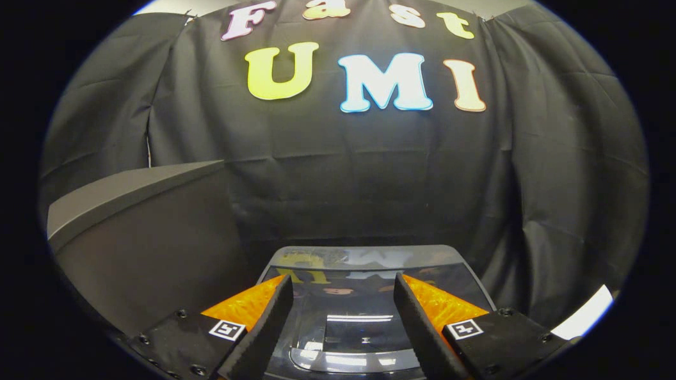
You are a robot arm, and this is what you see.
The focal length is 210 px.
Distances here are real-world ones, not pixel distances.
range the spot at (238, 211) to the spot at (343, 67): 31.9 inches.
the spot at (357, 170) camera distance: 31.0 inches.
the spot at (379, 178) depth from viewpoint: 30.9 inches.
the spot at (203, 272) → the spot at (379, 178) length: 26.8 inches.
farther one between the spot at (343, 67) and the spot at (203, 272): The spot at (343, 67).
the spot at (452, 238) z distance from camera: 32.5 inches.
the spot at (238, 211) depth from viewpoint: 32.7 inches.
